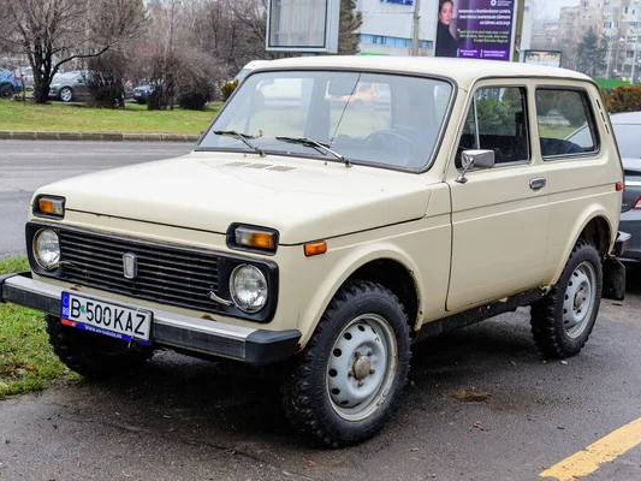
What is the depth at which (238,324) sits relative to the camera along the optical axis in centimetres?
411

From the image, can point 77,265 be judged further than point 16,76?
No

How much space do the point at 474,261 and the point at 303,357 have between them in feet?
4.47

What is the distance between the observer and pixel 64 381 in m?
5.27

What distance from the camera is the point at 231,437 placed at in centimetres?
457

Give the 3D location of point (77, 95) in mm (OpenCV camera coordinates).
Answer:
(-9807, -5850, 37213)

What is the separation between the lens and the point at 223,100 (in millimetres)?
44253

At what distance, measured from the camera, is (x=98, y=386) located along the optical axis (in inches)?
206

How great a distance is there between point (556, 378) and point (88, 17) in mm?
29371

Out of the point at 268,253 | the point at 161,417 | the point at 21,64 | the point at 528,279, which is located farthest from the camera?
the point at 21,64

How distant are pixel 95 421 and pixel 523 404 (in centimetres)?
241

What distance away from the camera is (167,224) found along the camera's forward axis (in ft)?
13.9

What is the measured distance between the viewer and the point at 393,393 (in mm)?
4705

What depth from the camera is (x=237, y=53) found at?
58.9 m

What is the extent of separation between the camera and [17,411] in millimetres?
4776

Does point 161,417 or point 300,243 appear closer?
point 300,243

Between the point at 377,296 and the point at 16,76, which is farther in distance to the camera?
the point at 16,76

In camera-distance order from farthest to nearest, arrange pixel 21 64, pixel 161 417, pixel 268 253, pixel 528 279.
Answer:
pixel 21 64 → pixel 528 279 → pixel 161 417 → pixel 268 253

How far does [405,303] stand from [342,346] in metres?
0.60

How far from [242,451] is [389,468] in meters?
0.70

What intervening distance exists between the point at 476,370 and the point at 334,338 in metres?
1.99

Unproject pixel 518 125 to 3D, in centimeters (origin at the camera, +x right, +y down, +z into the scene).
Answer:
(121, -70, 568)

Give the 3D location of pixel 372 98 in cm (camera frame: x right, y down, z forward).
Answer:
(30, -82, 532)
